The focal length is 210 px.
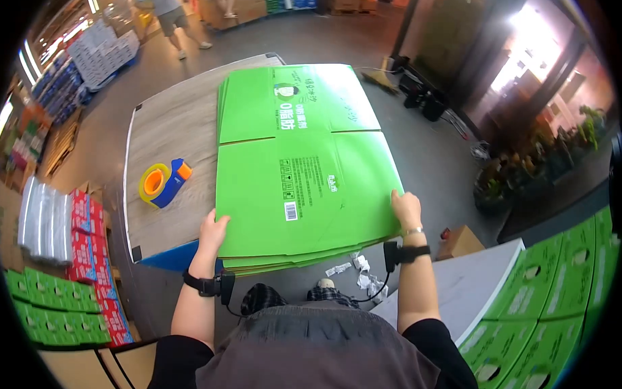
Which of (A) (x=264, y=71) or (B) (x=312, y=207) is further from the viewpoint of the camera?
(A) (x=264, y=71)

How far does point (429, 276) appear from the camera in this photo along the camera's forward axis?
0.34 m

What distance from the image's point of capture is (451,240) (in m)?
1.27

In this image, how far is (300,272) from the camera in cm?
117.5

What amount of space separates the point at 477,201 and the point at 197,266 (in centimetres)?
223.3

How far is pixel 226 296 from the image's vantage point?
36.6 cm

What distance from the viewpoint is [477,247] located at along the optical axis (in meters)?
1.16

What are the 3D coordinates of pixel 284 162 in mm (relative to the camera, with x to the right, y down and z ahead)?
(-67, -79, 517)

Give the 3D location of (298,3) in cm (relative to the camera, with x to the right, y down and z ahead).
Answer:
(-23.9, -368.9, 274.9)

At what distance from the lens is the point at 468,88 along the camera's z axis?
1.82 metres

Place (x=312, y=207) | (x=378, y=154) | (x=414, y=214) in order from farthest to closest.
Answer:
(x=378, y=154), (x=312, y=207), (x=414, y=214)

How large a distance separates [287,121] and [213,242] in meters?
0.39

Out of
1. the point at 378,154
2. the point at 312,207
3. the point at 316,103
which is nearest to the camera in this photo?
the point at 312,207

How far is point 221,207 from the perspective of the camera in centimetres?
45.5

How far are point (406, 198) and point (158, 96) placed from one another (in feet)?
3.25

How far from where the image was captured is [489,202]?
1409 millimetres

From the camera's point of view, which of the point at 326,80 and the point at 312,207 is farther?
the point at 326,80

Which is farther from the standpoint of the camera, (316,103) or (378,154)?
(316,103)

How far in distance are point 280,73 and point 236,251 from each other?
62.0cm

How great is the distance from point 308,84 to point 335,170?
0.35 meters

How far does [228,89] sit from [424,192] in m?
1.67

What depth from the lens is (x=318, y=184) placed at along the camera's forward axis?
503 mm

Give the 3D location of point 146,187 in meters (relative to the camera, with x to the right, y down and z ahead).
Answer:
(-0.458, -0.013, 0.446)
